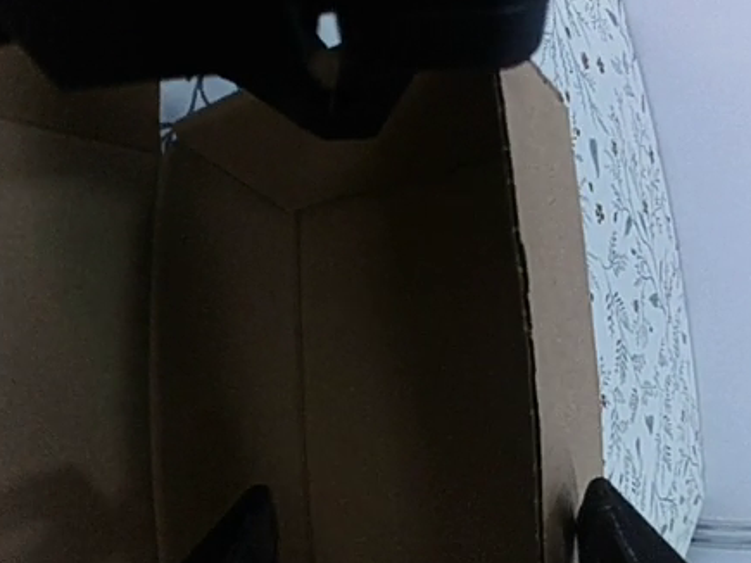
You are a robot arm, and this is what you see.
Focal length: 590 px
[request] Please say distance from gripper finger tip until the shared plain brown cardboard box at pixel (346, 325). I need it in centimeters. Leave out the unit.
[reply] 8.4
